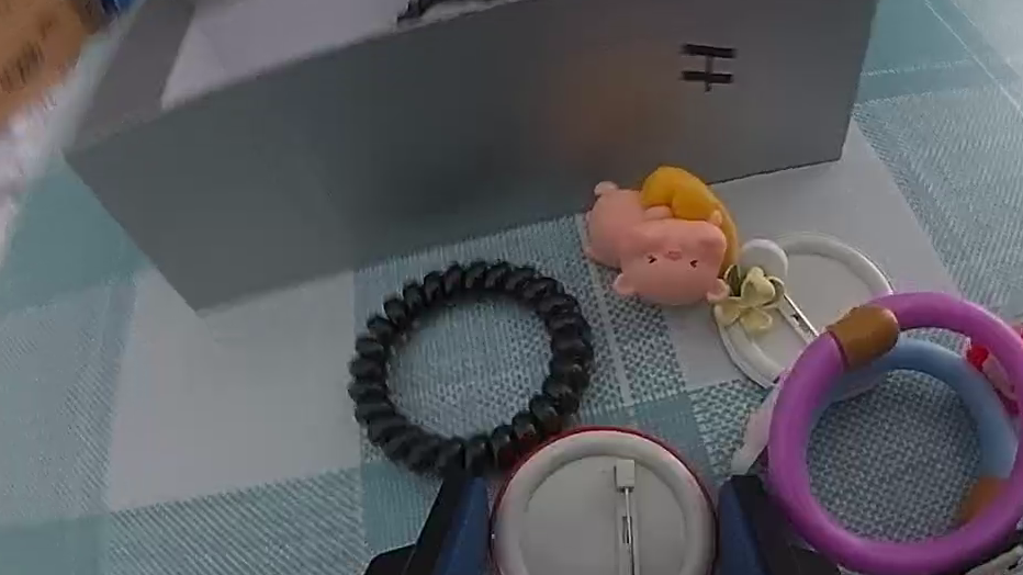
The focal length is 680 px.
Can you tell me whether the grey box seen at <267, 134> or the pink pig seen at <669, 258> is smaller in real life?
the pink pig
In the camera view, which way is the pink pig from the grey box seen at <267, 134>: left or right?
right
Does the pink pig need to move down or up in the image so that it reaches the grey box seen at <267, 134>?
up
